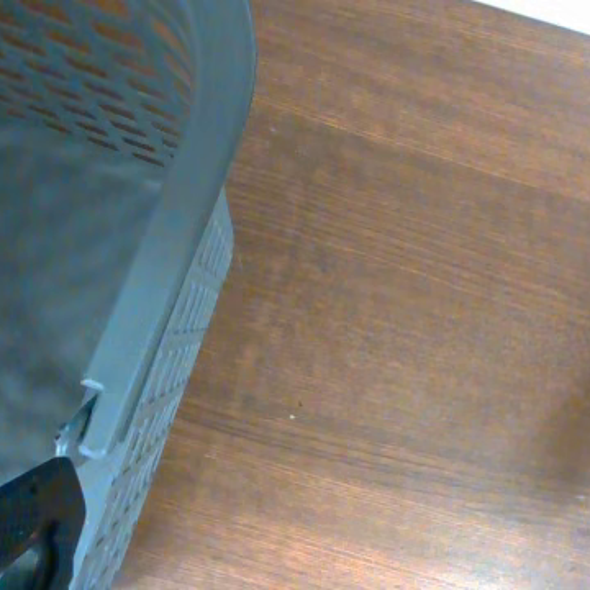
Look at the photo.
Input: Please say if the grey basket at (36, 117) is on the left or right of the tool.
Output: From what I can see, left.
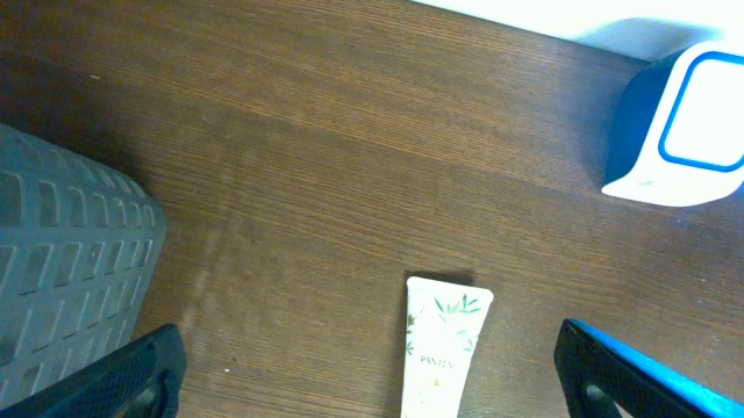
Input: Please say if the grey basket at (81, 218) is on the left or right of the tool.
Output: From what I can see, left.
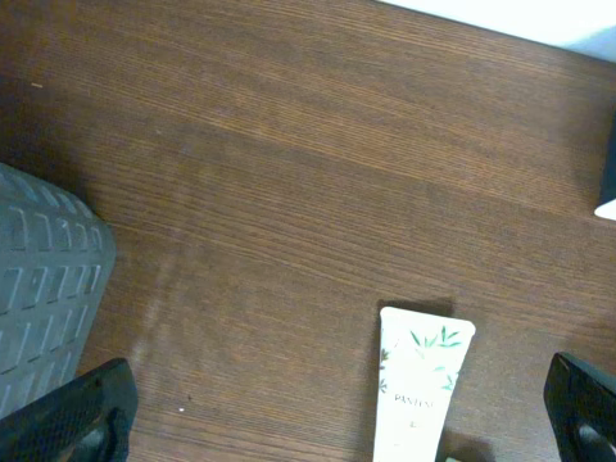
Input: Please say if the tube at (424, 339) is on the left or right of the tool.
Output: From what I can see, right.
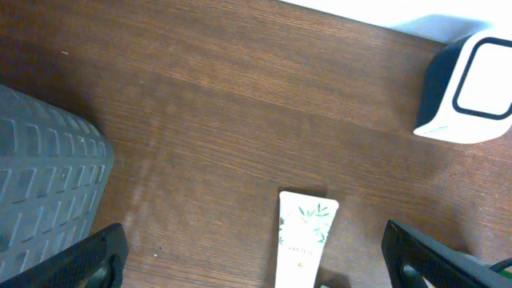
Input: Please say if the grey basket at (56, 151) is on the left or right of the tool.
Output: From what I can see, left.
